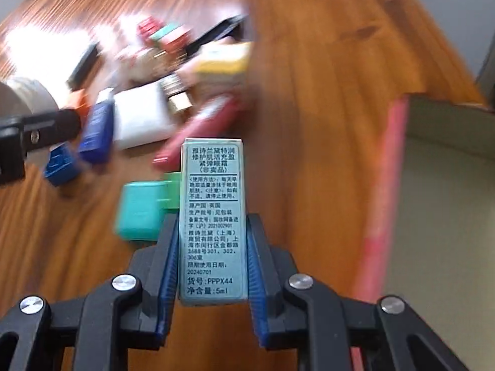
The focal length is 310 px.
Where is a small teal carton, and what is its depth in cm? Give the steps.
Location: (213, 219)
Endpoints: (178, 222), (246, 221)
Span in the image = sqrt((246 - 178)**2 + (222 - 221)**2) = 68 px
Physical span ~ 2.4 cm
Depth = focal length * physical span / span in the image = 310 * 2.4 / 68 = 10.9 cm
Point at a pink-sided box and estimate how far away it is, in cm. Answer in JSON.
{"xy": [469, 229], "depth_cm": 18.3}
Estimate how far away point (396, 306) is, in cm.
6.2
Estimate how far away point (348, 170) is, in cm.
24.5
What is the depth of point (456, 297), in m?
0.16
